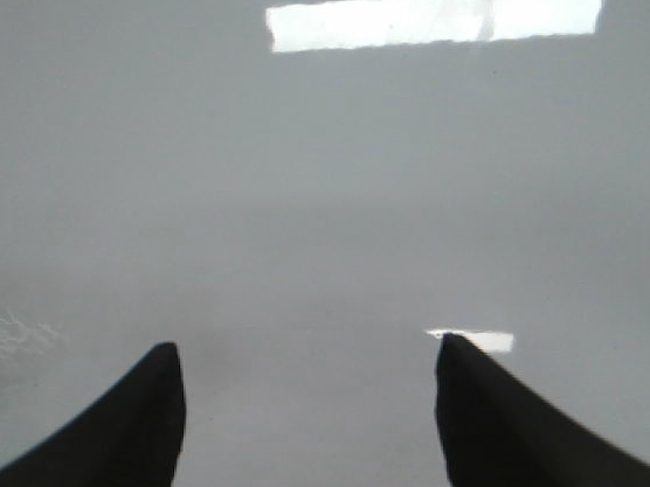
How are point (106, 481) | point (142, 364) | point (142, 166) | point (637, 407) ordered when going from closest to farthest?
1. point (106, 481)
2. point (142, 364)
3. point (637, 407)
4. point (142, 166)

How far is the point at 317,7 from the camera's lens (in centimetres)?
30.6

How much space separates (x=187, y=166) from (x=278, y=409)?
139mm

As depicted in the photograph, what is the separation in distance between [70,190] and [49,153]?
0.025 meters

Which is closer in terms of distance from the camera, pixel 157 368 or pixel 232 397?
pixel 157 368

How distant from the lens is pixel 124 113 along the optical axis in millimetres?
315

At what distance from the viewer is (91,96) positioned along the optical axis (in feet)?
1.040

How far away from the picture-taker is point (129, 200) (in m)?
0.313

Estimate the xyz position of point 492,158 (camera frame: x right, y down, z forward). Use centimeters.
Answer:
(8.6, -4.4, 29.6)

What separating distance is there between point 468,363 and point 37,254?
0.934ft

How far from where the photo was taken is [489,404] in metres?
0.090

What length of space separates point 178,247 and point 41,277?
0.080 metres

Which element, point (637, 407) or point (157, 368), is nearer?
point (157, 368)

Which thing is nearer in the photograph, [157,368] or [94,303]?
[157,368]

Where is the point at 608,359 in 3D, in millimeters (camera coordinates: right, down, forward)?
(138, 56, 287)

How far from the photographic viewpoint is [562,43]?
0.294m

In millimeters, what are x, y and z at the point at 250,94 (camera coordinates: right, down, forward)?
(-40, -81, 308)

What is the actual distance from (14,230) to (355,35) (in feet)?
0.714

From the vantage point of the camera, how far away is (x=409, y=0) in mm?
301

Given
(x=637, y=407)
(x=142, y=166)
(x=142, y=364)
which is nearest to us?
(x=142, y=364)

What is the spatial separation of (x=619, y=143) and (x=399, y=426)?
7.08 inches

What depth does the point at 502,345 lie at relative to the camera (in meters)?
0.292

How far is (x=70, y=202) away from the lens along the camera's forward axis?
12.46 inches
